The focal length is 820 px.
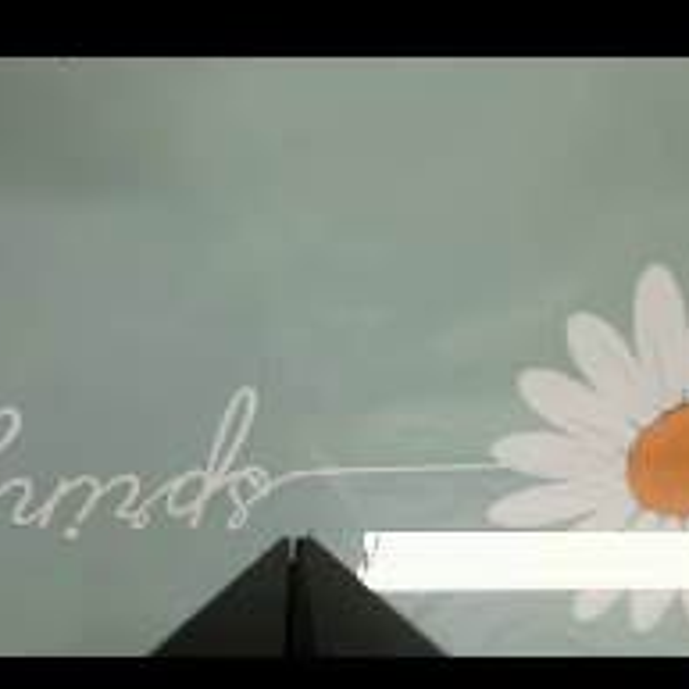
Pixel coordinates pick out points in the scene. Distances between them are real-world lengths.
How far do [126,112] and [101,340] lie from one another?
0.06 metres

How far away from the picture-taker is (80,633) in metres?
0.26

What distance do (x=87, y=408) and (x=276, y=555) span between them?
8.7 cm

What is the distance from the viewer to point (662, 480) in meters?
0.27

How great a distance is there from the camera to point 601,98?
0.741 feet

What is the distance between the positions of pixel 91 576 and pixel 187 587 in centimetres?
3.1

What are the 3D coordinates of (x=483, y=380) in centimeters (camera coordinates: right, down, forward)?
(4.2, 1.1, 25.1)

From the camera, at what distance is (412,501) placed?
0.26 meters

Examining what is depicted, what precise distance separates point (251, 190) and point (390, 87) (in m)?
0.04

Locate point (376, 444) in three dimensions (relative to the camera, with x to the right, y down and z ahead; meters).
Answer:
(0.010, 0.031, 0.253)

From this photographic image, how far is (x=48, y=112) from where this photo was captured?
0.20 m

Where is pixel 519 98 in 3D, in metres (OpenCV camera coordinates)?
(0.045, -0.064, 0.223)

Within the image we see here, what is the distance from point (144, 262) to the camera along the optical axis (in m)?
0.22

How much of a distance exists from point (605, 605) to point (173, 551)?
15.2 cm

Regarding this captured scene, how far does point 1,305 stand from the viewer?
0.22 m

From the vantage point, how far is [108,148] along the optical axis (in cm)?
21.1

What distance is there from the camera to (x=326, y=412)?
24.6 centimetres

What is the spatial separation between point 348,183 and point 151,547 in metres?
0.13
